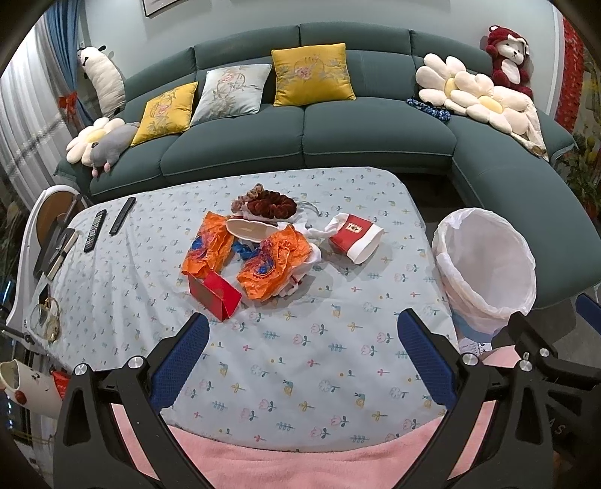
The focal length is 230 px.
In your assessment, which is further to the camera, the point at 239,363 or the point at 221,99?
the point at 221,99

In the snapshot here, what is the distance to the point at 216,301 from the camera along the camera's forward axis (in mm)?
326

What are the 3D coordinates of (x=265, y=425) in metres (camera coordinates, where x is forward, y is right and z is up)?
(0.237, -0.048, -0.241)

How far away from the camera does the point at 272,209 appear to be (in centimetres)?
40.5

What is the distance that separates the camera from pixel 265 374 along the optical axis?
28.5cm

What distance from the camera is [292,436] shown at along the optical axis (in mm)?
224

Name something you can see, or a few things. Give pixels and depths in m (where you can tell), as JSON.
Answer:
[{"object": "tipped red-and-white paper cup", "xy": [355, 237], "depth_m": 0.382}, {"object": "white dish", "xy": [252, 230], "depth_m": 0.395}, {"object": "teal sofa", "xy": [301, 143], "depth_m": 0.894}, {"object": "white-lined trash bin", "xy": [485, 271], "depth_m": 0.449}, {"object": "white chair", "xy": [34, 233]}, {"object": "dark red scrunchie", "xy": [272, 205], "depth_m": 0.407}]

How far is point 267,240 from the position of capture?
14.77 inches

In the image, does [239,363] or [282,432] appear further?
[239,363]

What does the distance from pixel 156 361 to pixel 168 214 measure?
22.31 inches

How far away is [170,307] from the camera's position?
36.5cm

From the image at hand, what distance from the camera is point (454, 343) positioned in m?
0.27

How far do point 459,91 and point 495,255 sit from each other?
1172 mm

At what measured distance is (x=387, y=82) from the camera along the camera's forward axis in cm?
106.5

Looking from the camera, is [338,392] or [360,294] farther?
[360,294]

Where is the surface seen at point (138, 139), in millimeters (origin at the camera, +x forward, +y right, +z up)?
(1063, -1010, 648)

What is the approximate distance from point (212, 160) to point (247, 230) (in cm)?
70.9

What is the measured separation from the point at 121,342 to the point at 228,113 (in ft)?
3.72
